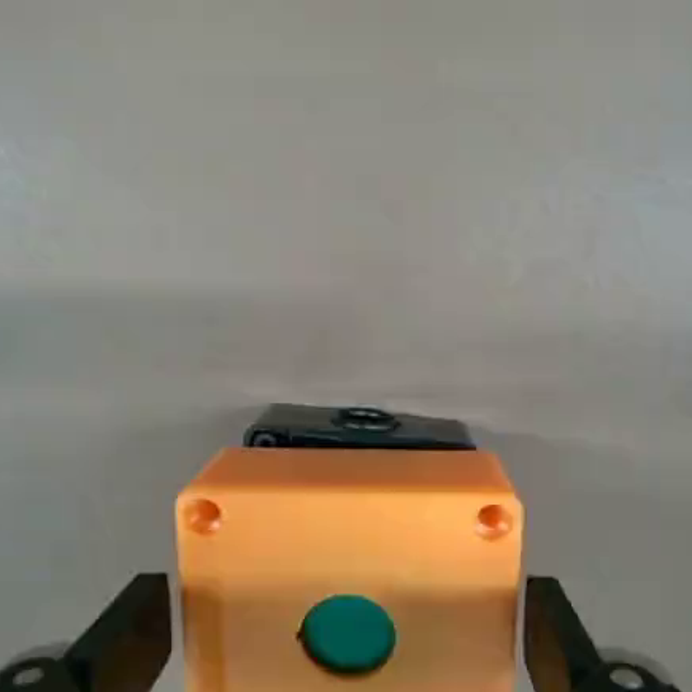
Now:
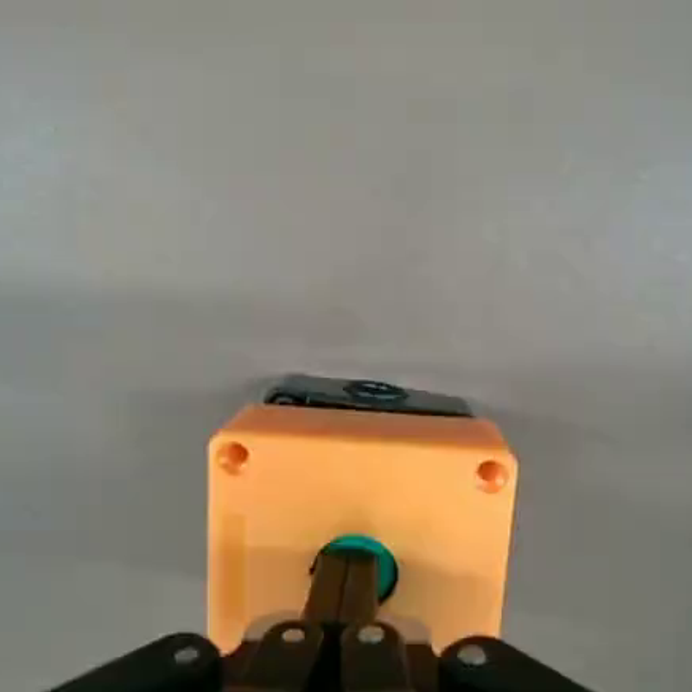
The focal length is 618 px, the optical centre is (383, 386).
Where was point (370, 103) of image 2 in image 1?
[349, 101]
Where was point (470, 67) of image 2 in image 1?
[457, 56]
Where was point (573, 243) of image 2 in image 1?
[577, 245]
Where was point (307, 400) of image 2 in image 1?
[289, 438]
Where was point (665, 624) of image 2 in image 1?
[690, 651]
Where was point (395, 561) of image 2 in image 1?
[392, 621]
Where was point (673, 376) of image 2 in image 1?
[691, 386]
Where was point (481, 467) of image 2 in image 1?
[483, 512]
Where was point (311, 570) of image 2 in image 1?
[299, 635]
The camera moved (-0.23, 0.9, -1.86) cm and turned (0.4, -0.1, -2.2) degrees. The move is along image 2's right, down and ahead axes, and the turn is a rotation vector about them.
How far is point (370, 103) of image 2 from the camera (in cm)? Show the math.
Match in image 1: (349, 101)
Lens distortion: small
Corrected for the turn = (349, 101) rotated by (-0.4, 0.1, 2.2) degrees = (361, 105)
Disparity in x = 361 − 370 = -9 px, too small to triangulate
Estimated depth ≈ 21.2 cm
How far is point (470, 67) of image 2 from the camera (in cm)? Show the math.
Match in image 1: (457, 56)
Lens distortion: small
Corrected for the turn = (457, 56) rotated by (-0.4, 0.1, 2.2) degrees = (470, 65)
Disparity in y = 65 − 67 = -2 px, too small to triangulate
Estimated depth ≈ 21.0 cm
